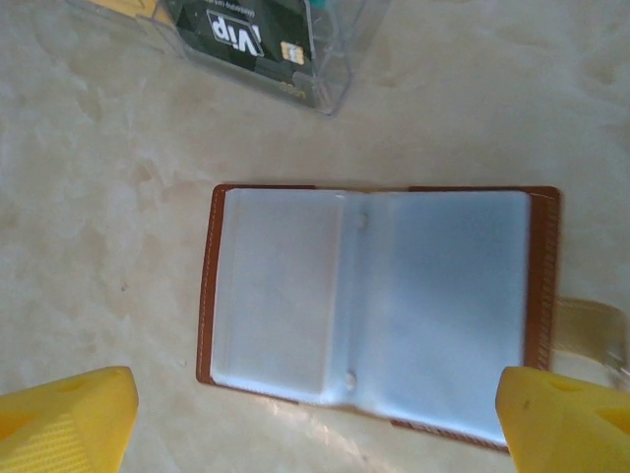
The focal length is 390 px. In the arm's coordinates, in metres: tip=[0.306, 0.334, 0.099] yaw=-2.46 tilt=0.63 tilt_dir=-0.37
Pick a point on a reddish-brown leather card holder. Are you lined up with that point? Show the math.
Reddish-brown leather card holder: pixel (374, 297)
Going straight down, the gripper lands at: (378, 338)
Error right in the image: about -0.001 m
Error up in the image: about 0.018 m
Image right, in the arm's axes = (cos(yaw), sin(yaw)) = (cos(-2.46), sin(-2.46)) = (-0.777, -0.630)
Image up, in the arm's axes = (-sin(yaw), cos(yaw)) = (0.630, -0.777)
Move = error right * image right + error up * image up = -0.001 * (-0.777, -0.630) + 0.018 * (0.630, -0.777) = (0.012, -0.013) m
Target = tip + move = (0.306, 0.334) + (0.012, -0.013) = (0.318, 0.321) m
Distance to move = sqrt(0.012^2 + (-0.013)^2) = 0.018 m
Lined up (within 0.02 m)? 0.018 < 0.02, so yes
